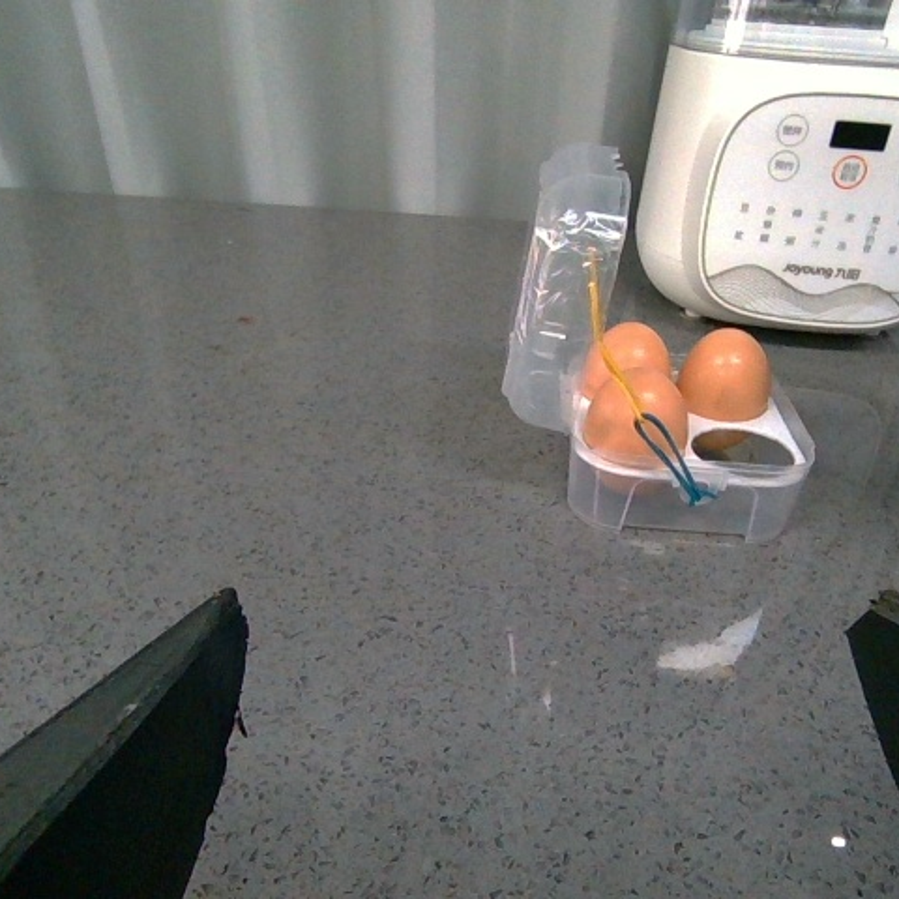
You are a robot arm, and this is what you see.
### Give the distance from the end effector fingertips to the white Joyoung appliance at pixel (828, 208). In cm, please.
Approx. 41.9 centimeters

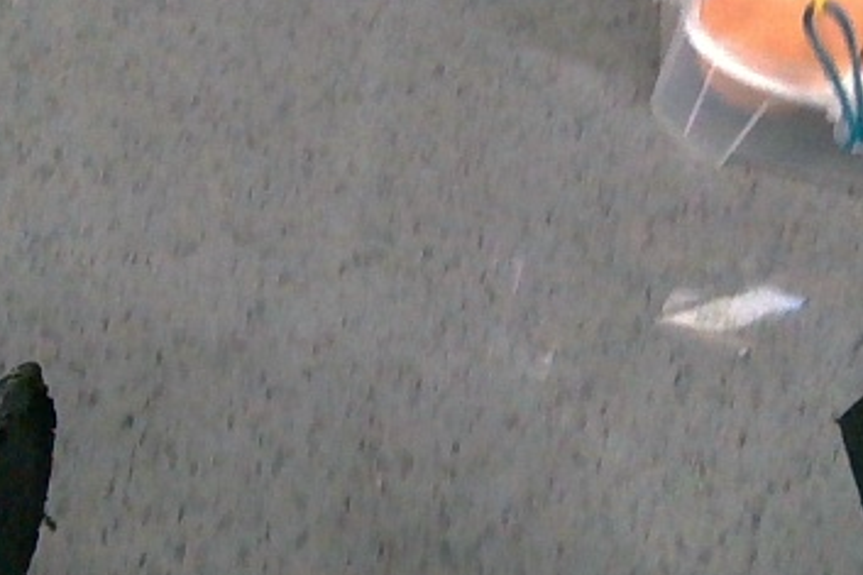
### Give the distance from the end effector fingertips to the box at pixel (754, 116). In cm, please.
Approx. 19.0 centimeters

